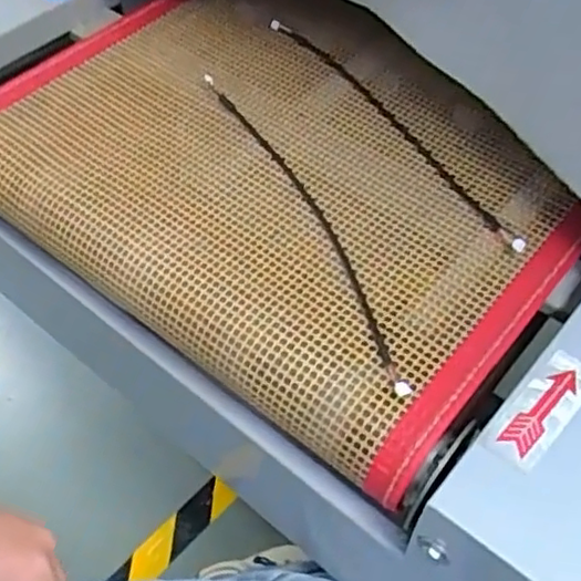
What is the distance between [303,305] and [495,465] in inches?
5.30

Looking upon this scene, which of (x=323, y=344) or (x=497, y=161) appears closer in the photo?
(x=323, y=344)

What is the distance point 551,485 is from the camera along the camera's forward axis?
331 mm

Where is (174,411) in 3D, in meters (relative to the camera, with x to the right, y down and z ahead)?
(-0.079, 0.082, 0.491)

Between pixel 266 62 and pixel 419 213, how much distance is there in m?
0.19

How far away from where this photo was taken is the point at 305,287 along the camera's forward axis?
42.1 centimetres

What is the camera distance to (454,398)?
1.216ft

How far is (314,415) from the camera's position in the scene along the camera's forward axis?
37.9 centimetres

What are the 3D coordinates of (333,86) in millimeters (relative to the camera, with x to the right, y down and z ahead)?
(32, -150, 536)

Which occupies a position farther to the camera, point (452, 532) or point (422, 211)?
point (422, 211)

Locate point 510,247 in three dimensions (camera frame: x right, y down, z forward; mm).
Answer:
(131, -26, 435)

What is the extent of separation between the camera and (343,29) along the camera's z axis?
555 mm

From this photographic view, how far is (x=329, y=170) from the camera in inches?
19.07

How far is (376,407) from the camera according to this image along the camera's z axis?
0.37 metres

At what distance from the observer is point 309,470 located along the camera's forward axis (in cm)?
41.0

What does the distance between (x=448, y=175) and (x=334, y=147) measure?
79 millimetres

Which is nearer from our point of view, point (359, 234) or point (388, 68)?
point (359, 234)

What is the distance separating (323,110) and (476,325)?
20.6 cm

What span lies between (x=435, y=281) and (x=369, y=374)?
77mm

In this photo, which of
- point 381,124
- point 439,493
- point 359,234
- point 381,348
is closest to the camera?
point 439,493

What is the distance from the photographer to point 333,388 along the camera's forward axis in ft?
1.24

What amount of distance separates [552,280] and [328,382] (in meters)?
0.15

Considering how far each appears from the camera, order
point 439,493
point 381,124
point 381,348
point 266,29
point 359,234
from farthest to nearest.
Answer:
point 266,29, point 381,124, point 359,234, point 381,348, point 439,493
